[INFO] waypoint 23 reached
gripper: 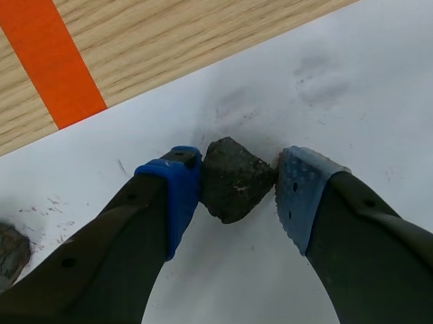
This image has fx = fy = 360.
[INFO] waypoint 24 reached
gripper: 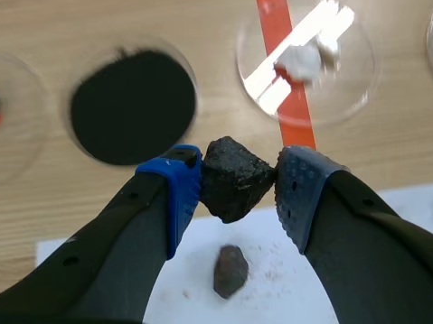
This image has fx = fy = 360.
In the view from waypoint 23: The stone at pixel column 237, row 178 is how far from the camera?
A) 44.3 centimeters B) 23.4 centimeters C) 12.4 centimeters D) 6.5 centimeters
C)

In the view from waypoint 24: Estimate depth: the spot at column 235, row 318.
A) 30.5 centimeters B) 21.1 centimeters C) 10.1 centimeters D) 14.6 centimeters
B)

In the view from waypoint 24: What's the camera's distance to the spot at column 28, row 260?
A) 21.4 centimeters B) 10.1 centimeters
A)

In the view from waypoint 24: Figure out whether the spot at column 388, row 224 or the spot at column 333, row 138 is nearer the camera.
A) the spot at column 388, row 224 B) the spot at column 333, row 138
A)

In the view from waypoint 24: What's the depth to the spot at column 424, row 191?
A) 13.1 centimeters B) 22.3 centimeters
B)

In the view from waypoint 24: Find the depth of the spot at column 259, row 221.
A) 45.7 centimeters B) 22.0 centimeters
B)

